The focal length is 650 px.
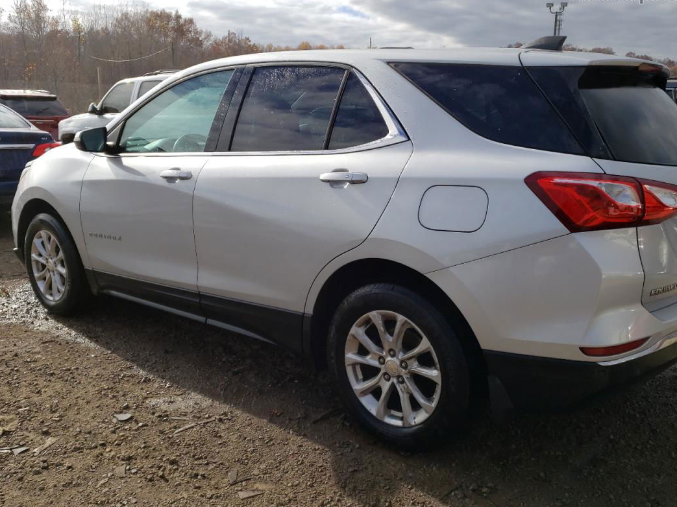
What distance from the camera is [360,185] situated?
284 cm

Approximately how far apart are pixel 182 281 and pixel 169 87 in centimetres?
124

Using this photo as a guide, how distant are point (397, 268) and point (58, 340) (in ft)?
8.71

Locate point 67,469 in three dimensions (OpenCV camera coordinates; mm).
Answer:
(-1178, 939, 2865)

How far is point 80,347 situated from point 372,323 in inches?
88.8

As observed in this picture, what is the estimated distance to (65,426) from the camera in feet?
10.6

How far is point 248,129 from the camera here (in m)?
3.46

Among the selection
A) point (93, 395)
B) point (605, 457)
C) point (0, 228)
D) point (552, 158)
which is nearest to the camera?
point (552, 158)

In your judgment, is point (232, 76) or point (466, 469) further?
point (232, 76)

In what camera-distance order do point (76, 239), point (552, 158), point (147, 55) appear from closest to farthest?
point (552, 158) < point (76, 239) < point (147, 55)

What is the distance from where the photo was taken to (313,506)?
8.52 feet

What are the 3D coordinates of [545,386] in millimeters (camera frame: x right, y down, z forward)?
(792, 508, 2442)

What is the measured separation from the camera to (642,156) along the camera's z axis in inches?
96.6

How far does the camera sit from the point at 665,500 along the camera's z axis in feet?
8.41

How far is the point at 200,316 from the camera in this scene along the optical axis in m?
3.71

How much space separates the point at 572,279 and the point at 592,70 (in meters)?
0.91

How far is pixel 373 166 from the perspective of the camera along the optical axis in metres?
2.82

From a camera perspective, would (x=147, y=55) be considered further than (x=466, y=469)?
Yes

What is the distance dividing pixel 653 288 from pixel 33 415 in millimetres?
2968

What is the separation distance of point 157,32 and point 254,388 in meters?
63.2

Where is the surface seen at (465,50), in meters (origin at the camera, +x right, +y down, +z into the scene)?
(0.58, -0.92, 2.92)

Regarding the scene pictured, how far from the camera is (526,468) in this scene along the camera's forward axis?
284cm

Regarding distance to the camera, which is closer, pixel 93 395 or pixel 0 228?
pixel 93 395
